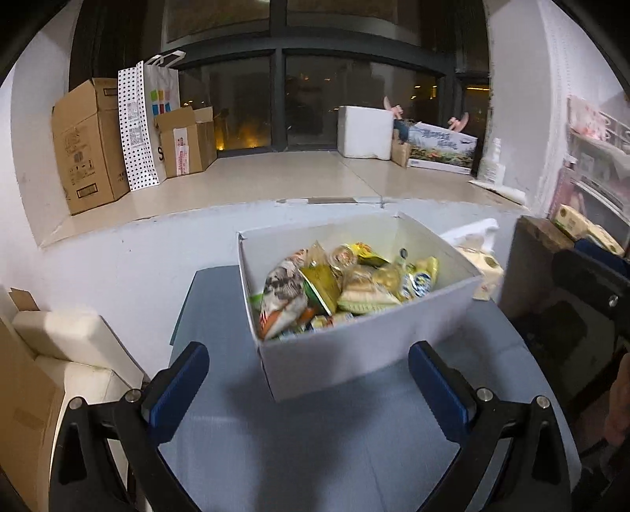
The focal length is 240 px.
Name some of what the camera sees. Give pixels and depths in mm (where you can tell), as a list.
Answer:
- dotted paper bag [145, 122]: 449 mm
- white foam box [364, 131]: 670 mm
- grey-blue tabletop [315, 440]: 217 mm
- white cardboard box [354, 354]: 239 mm
- wide window ledge [275, 181]

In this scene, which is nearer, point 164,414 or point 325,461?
point 164,414

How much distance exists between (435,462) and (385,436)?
0.07m

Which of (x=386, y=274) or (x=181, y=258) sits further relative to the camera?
(x=181, y=258)

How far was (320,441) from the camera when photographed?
8.53 inches

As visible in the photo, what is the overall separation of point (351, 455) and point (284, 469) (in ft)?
0.24

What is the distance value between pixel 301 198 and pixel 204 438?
397 millimetres

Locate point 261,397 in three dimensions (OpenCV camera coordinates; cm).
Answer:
(-5.9, 14.9, 25.9)

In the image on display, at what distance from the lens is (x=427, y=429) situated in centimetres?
21.5

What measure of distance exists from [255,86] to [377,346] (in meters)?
0.92

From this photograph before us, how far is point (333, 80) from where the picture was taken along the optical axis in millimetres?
698

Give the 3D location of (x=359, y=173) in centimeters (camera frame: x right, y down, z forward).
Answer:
(12.6, -25.6, 57.7)

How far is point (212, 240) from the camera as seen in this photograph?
43.3 centimetres

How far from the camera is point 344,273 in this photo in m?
0.33

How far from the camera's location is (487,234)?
0.34 m

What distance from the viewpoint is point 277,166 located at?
2.066 ft

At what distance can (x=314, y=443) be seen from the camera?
21.4 cm

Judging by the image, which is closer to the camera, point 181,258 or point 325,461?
point 325,461
